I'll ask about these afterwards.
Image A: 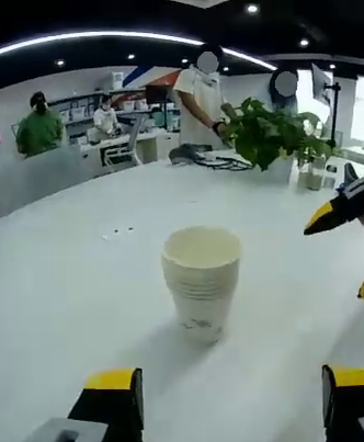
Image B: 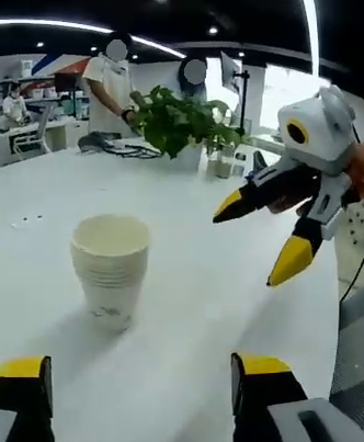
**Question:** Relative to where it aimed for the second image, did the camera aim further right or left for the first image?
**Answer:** left

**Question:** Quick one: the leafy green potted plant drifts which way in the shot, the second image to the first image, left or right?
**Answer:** right

